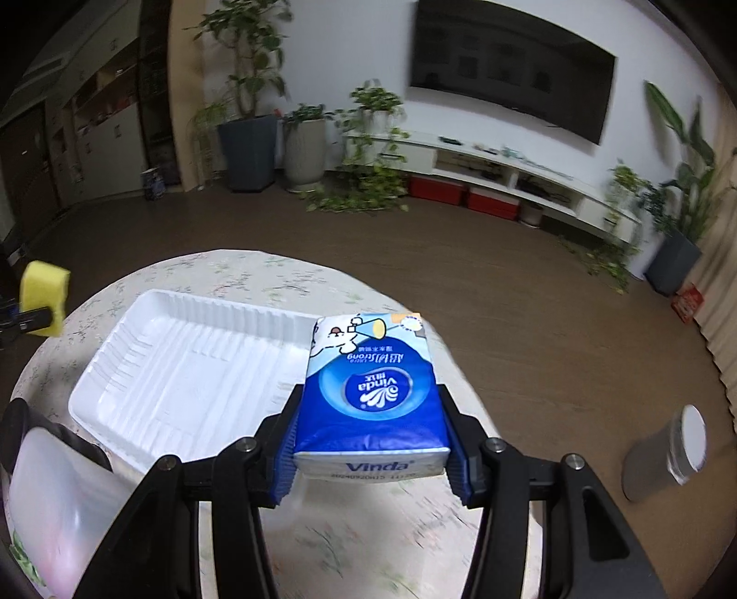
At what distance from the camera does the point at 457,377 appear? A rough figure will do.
0.26 meters
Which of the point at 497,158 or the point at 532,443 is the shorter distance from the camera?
The point at 532,443
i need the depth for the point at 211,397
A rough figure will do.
0.22 meters
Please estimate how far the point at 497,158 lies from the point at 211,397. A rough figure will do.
1.69 meters
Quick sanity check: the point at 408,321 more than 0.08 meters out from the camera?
Yes
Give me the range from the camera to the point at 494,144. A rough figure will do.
1.42 meters
